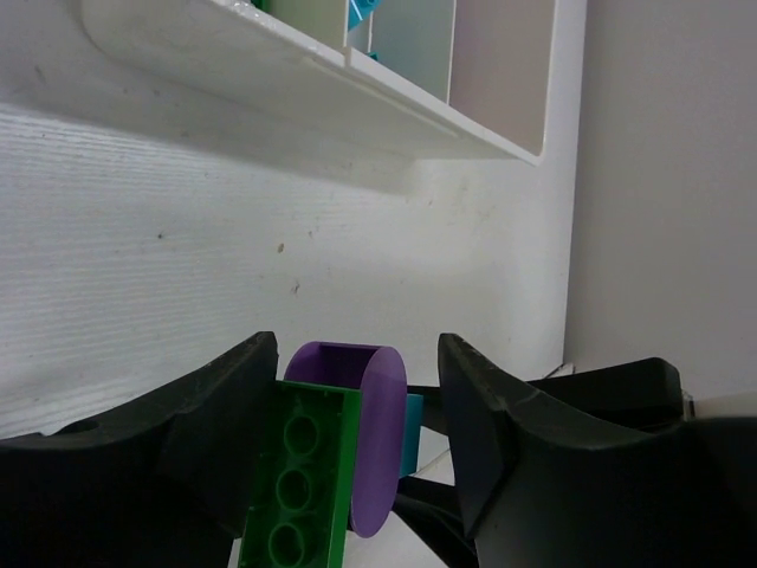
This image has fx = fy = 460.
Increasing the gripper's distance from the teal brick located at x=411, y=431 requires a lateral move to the left.
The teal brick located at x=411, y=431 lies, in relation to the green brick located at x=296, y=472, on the right side of it in the image.
